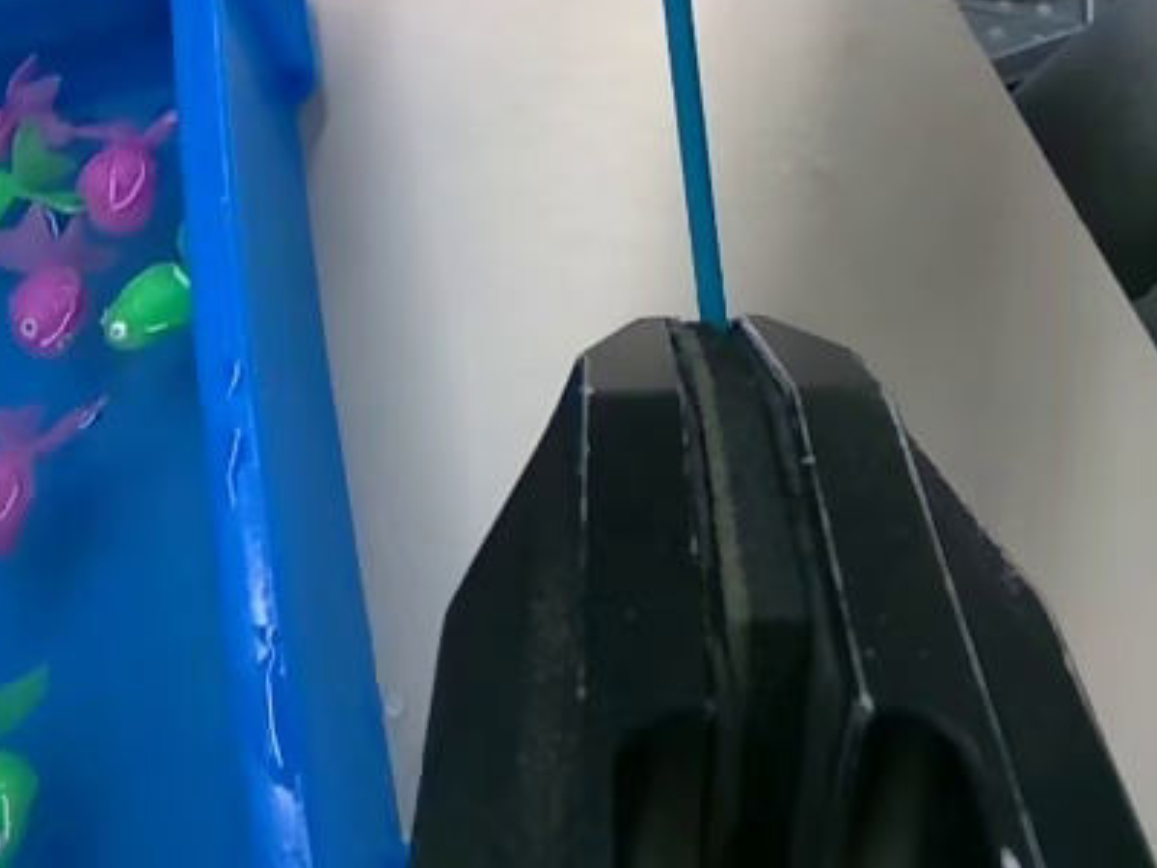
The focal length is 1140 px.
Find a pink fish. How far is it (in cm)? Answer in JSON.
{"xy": [53, 258], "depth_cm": 26.1}
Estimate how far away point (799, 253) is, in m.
0.283
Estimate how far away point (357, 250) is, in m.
0.275
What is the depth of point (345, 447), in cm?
24.8
